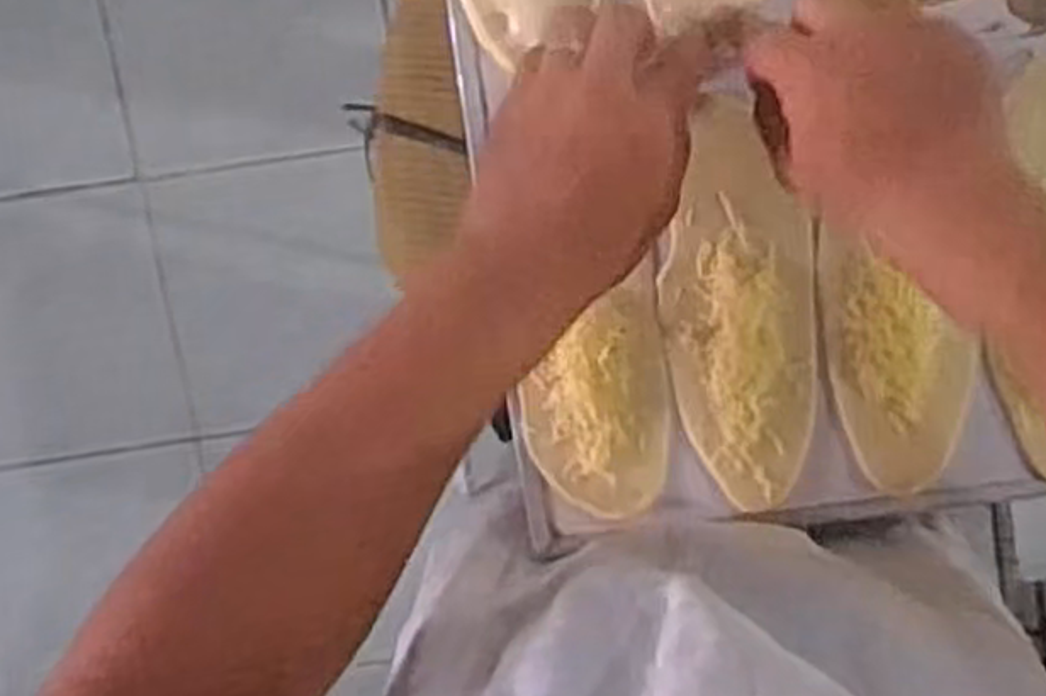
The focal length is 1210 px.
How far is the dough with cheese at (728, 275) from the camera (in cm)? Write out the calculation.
Opposite edges: (728, 90), (747, 512)
Physical span: about 20.3 cm
Span in the image = sqrt((747 - 728)^2 + (512 - 90)^2) = 422 px
Depth = focal length * physical span / span in the image = 1210 * 20.3 / 422 = 58.2 cm
